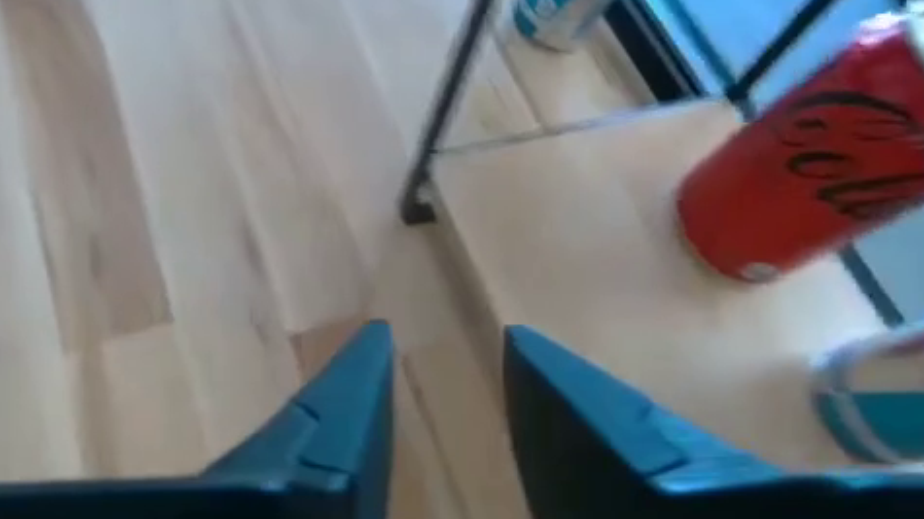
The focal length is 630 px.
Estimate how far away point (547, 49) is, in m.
0.41
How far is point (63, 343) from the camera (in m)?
0.25
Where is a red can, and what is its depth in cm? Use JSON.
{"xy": [891, 125], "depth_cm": 20.8}
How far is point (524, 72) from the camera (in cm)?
39.2
